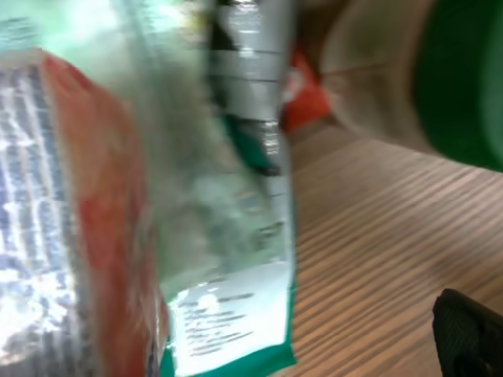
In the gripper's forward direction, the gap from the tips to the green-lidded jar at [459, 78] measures 0.8 inches.
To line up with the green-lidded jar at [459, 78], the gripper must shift right.
